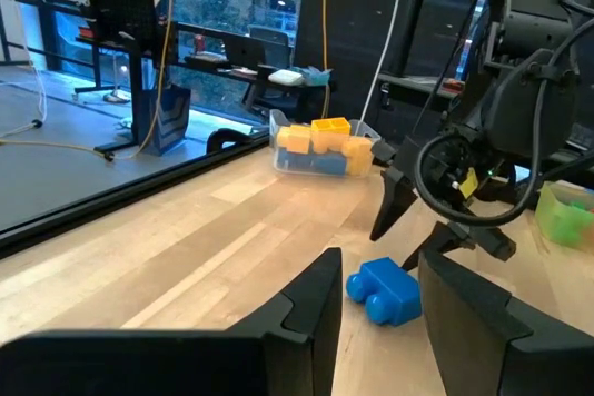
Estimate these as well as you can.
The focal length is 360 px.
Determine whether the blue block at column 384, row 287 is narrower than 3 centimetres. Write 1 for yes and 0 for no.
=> 0
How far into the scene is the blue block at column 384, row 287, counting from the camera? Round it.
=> Its depth is about 34 centimetres.
